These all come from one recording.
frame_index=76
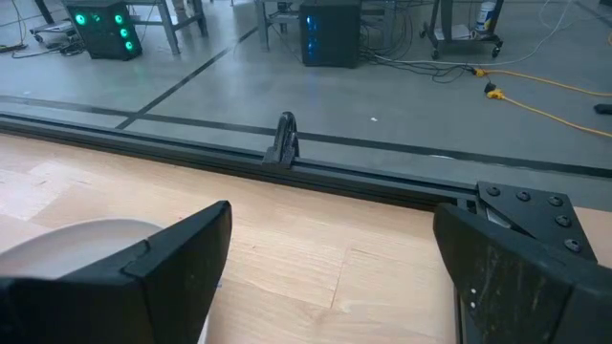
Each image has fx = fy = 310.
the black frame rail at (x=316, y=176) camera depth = 1 foot
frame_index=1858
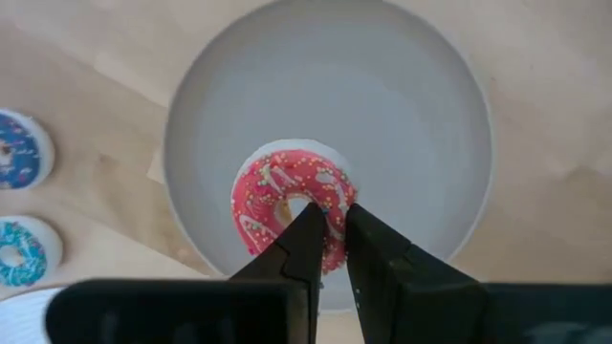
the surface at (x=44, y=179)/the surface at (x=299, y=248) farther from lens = the surface at (x=44, y=179)
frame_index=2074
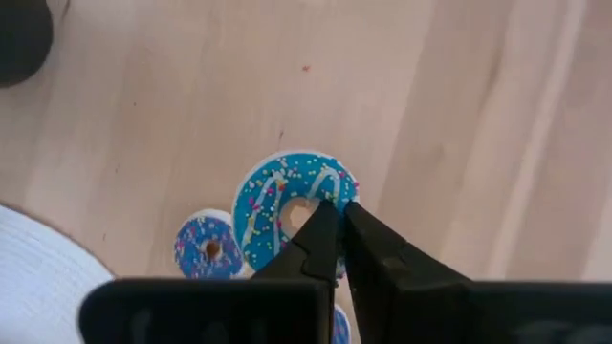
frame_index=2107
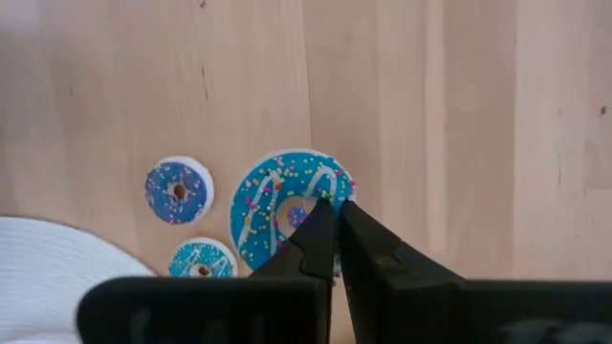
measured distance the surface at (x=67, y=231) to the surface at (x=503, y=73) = 1 foot
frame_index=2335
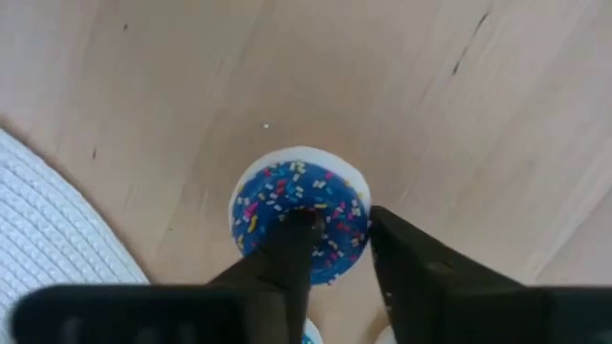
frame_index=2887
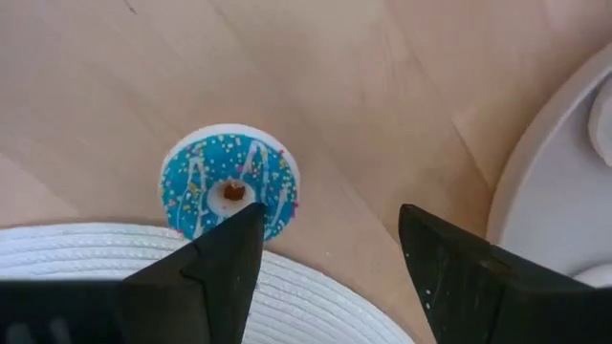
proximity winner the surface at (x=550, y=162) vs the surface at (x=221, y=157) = the surface at (x=221, y=157)
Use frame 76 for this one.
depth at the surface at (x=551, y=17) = 9 feet
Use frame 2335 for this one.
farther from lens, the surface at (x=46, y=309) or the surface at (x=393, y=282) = the surface at (x=393, y=282)
